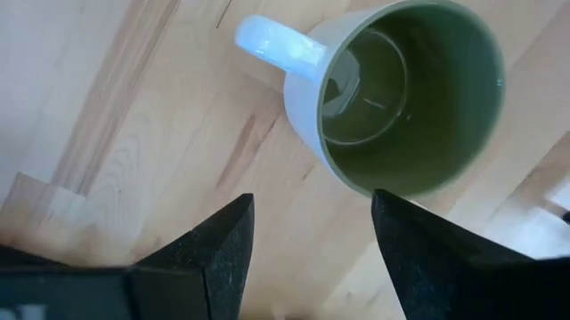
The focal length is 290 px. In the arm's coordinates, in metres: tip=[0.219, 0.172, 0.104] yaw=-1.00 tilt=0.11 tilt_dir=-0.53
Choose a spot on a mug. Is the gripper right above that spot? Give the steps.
Mug: at (394, 68)
Going straight down, the gripper lands at: (281, 137)
Offset right in the image: about 0.082 m
Offset up in the image: about 0.052 m
Image right, in the arm's axes = (cos(yaw), sin(yaw)) = (cos(-1.00), sin(-1.00)) = (0.540, -0.841)
Image up, in the arm's axes = (-sin(yaw), cos(yaw)) = (0.841, 0.540)
Move = offset right * image right + offset up * image up = 0.082 * (0.540, -0.841) + 0.052 * (0.841, 0.540) = (0.088, -0.041) m
Target = tip + move = (0.219, 0.172) + (0.088, -0.041) = (0.307, 0.131) m
Distance to move = sqrt(0.088^2 + (-0.041)^2) = 0.097 m
Lined up (within 0.02 m)? 0.097 >= 0.02, so no
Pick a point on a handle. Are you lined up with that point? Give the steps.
Handle: at (268, 39)
Going straight down, the gripper lands at: (281, 137)
Offset right in the image: about -0.014 m
Offset up in the image: about 0.062 m
Image right, in the arm's axes = (cos(yaw), sin(yaw)) = (cos(-1.00), sin(-1.00)) = (0.540, -0.841)
Image up, in the arm's axes = (-sin(yaw), cos(yaw)) = (0.841, 0.540)
Move = offset right * image right + offset up * image up = -0.014 * (0.540, -0.841) + 0.062 * (0.841, 0.540) = (0.045, 0.045) m
Target = tip + move = (0.219, 0.172) + (0.045, 0.045) = (0.264, 0.217) m
Distance to move = sqrt(0.045^2 + 0.045^2) = 0.064 m
Lined up (within 0.02 m)? 0.064 >= 0.02, so no
